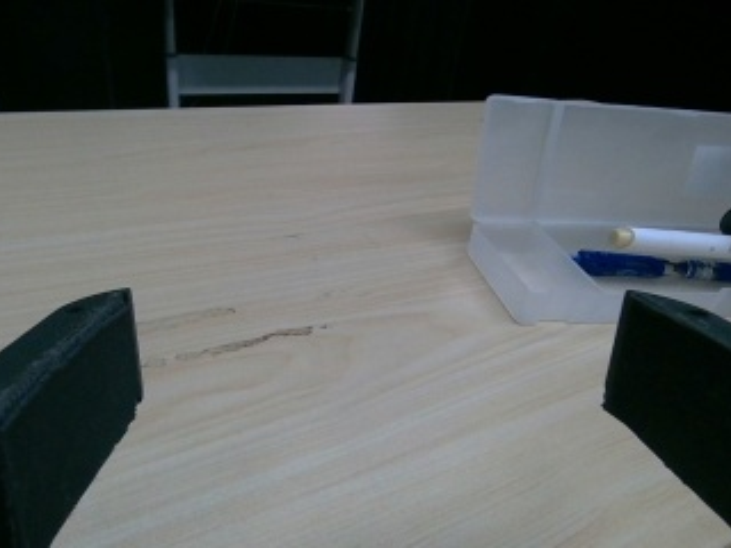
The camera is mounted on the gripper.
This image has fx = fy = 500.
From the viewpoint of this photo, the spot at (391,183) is 38.4 cm away.
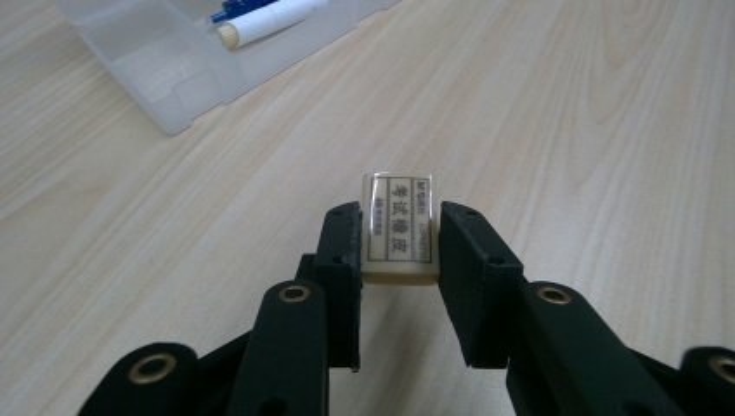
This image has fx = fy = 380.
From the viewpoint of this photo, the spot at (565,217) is 14.6 cm away.
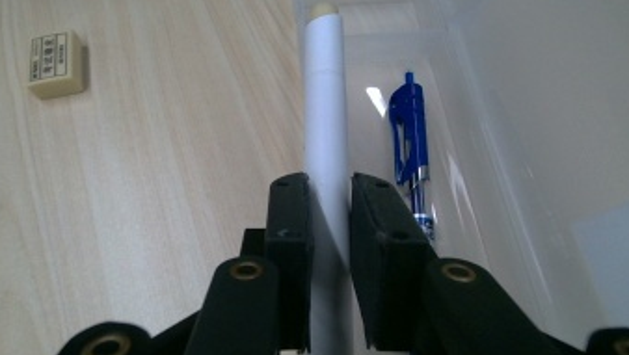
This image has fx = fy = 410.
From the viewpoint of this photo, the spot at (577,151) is 13.5 cm away.
